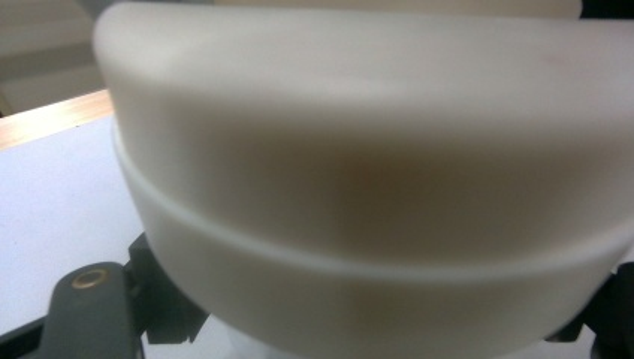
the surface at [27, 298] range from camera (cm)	13.1
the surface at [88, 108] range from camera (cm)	30.4
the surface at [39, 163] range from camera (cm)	20.0
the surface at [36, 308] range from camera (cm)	12.8
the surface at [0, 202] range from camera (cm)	17.2
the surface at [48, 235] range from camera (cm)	15.7
